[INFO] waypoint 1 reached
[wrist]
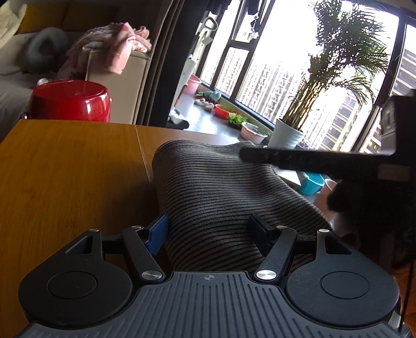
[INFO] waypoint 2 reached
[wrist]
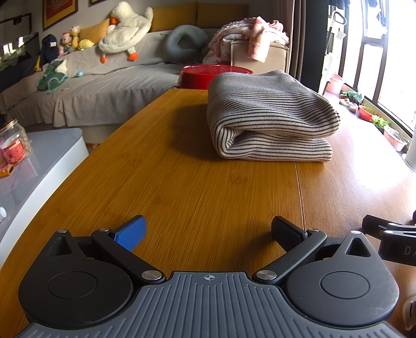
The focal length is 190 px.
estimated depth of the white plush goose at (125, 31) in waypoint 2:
1.17 m
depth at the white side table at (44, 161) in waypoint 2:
0.43 m
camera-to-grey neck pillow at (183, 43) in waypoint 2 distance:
1.15 m
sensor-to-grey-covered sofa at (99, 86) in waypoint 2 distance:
0.94 m
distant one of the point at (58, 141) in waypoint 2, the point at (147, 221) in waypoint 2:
the point at (58, 141) in waypoint 2
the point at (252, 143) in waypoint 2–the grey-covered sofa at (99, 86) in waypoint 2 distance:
1.11 m
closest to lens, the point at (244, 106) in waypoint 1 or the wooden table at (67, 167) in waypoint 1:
the wooden table at (67, 167) in waypoint 1
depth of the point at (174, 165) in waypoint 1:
0.20 m
